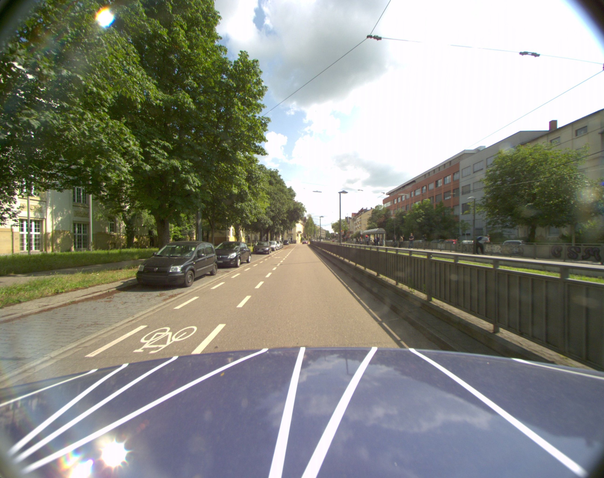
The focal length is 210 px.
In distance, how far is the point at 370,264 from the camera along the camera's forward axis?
7.55 m

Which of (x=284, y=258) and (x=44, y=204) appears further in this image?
(x=44, y=204)

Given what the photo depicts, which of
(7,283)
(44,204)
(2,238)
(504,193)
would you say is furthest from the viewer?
(504,193)

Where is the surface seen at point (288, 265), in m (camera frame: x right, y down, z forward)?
(-0.92, 1.55, 13.38)

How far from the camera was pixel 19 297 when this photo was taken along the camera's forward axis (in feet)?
18.8

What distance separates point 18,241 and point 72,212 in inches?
216

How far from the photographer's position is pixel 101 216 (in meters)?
22.5

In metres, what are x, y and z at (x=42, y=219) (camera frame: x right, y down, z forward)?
(-25.16, -2.08, 20.45)

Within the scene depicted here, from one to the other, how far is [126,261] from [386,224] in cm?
6407

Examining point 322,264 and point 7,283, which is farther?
point 322,264

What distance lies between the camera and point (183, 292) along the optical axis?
6.92 meters

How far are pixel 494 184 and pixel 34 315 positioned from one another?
123ft

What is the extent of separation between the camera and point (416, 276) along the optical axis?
4.53m

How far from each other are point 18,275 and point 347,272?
44.8ft

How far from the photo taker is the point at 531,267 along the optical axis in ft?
34.8

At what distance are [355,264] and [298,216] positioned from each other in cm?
3127

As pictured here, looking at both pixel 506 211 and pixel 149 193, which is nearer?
pixel 149 193

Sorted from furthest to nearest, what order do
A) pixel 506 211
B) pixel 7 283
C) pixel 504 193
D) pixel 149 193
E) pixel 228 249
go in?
pixel 506 211
pixel 504 193
pixel 228 249
pixel 149 193
pixel 7 283

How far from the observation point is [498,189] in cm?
2568

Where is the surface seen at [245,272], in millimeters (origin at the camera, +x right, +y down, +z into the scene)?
(-3047, 1617, 11244)

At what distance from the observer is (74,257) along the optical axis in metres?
15.2

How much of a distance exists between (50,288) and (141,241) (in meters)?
33.3

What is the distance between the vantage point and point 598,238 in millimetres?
19632
